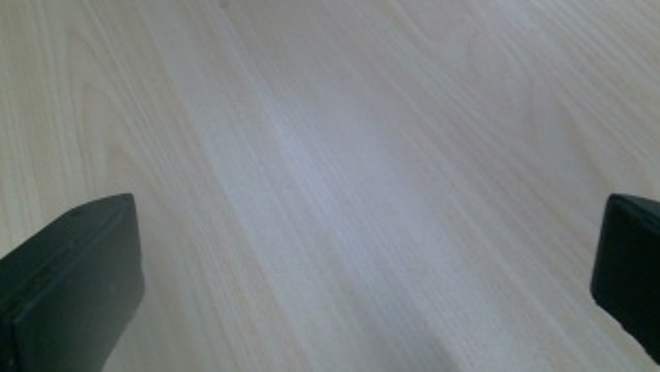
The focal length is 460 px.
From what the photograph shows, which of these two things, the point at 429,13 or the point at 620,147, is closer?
the point at 620,147

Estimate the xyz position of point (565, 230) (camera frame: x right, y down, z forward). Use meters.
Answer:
(0.092, 0.017, 0.182)

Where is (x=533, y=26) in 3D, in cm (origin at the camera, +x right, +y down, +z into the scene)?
(10.1, -8.0, 23.0)

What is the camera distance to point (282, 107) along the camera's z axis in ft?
0.70

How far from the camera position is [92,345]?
7.4 cm

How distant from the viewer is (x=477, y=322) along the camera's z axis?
0.17 meters

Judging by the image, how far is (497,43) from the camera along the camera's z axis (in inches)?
8.89

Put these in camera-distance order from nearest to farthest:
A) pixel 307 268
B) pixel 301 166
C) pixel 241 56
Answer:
pixel 307 268 < pixel 301 166 < pixel 241 56

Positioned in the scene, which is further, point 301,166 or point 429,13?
point 429,13

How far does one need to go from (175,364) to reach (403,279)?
8.8cm

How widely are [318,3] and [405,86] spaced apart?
0.230ft

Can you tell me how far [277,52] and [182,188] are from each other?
0.273 feet

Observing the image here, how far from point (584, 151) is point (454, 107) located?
5.7 cm

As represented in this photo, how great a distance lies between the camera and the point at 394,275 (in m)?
0.18

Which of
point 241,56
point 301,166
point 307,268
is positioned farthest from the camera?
point 241,56

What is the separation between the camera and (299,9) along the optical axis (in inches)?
9.47

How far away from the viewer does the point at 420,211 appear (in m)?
0.19

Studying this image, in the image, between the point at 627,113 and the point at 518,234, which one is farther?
the point at 627,113

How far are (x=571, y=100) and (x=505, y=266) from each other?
88mm

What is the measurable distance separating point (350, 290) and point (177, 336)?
2.56 inches

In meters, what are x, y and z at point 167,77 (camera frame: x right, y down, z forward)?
(-0.079, -0.053, 0.223)

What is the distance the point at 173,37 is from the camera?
0.23 m

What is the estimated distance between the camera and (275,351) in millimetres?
164
